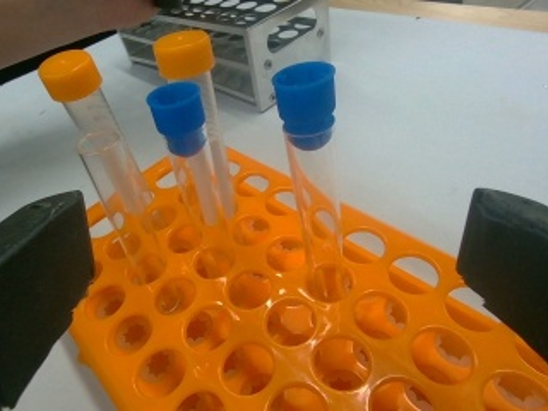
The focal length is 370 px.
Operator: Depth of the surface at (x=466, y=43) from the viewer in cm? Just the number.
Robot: 37
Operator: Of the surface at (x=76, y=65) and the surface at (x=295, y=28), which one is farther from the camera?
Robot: surface at (x=295, y=28)
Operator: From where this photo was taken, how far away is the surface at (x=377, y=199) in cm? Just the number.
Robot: 24
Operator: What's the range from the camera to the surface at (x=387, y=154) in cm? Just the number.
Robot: 27
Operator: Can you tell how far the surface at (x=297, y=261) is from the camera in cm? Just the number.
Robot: 16
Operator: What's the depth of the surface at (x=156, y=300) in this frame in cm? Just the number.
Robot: 15
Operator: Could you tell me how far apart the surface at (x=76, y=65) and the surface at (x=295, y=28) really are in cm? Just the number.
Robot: 24
